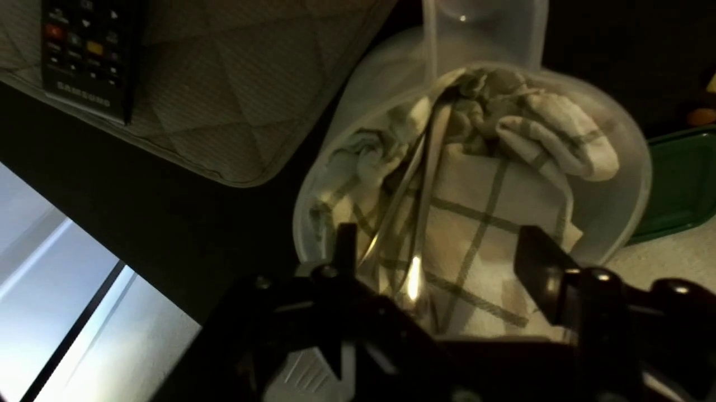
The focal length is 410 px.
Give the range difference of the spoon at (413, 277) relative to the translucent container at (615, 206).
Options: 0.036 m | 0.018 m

0.036 m

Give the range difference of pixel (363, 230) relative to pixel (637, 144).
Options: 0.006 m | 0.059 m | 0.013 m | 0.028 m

0.059 m

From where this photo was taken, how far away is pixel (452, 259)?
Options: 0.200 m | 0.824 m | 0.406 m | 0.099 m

0.200 m

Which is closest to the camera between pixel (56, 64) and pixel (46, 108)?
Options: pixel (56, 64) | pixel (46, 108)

pixel (56, 64)

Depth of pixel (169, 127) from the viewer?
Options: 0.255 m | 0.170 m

0.255 m

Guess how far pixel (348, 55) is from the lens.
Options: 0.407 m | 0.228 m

0.228 m

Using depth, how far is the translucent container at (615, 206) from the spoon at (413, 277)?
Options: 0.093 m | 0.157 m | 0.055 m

0.093 m

